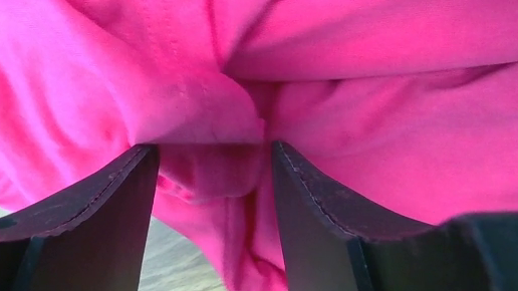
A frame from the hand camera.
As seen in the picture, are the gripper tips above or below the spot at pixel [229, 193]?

In the picture, the gripper tips are above the spot at pixel [229, 193].

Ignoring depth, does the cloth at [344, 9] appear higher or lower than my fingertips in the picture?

In the picture, the cloth at [344, 9] appears higher than the fingertips.

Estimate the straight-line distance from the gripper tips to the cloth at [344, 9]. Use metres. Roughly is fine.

My estimate: 0.07 metres.

